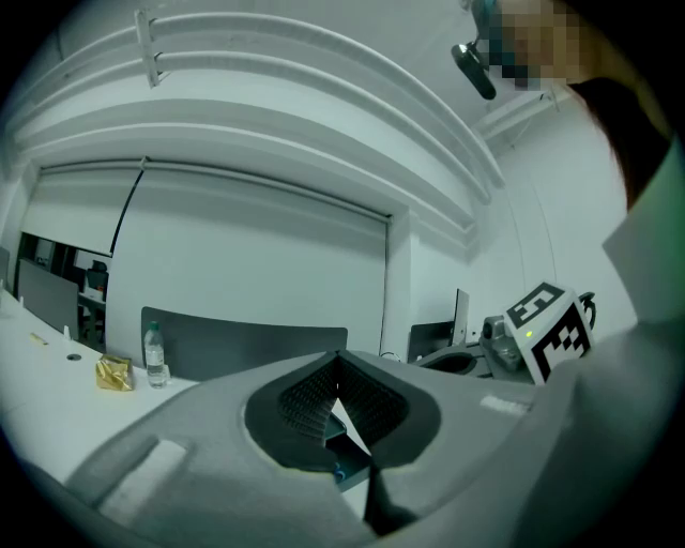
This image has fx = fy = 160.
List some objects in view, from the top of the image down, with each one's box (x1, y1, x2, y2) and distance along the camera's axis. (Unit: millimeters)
white roller blind: [106, 169, 385, 363]; 665 mm
gray desk divider: [141, 307, 348, 381]; 585 mm
black computer monitor: [408, 321, 454, 363]; 919 mm

